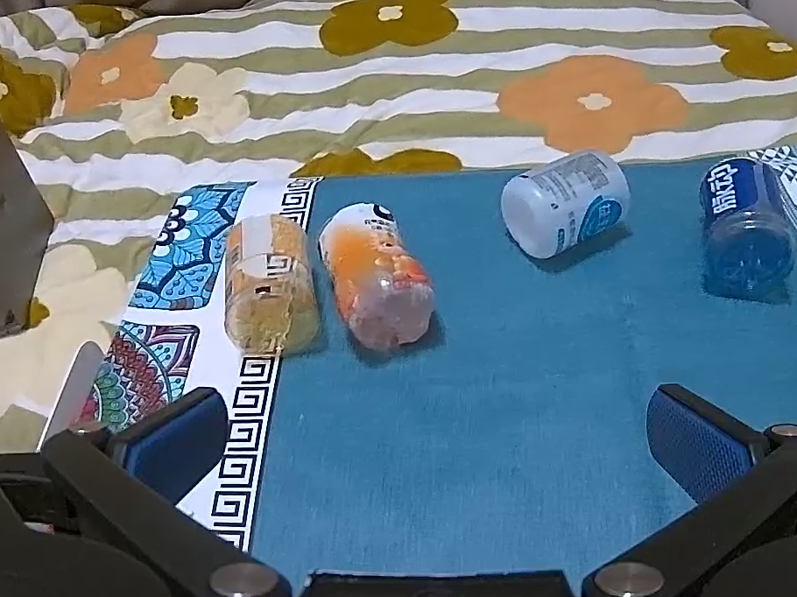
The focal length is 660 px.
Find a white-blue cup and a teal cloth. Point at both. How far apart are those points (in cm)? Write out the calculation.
White-blue cup: at (567, 203), depth ≈ 43.7 cm
Teal cloth: at (495, 381), depth ≈ 39.6 cm
Difference across the image ≈ 12.3 cm
Depth difference = 43.7 − 39.6 = 4.1 cm
Total distance = √(difference across the image² + depth difference²) = √(12.3² + 4.1²) = 13.0 cm
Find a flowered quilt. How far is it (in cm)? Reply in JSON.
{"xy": [363, 57], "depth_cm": 114.3}
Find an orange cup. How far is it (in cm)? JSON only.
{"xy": [377, 286], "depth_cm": 38.7}
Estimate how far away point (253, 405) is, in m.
0.39
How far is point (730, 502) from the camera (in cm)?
7.5
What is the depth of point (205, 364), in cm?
41.7
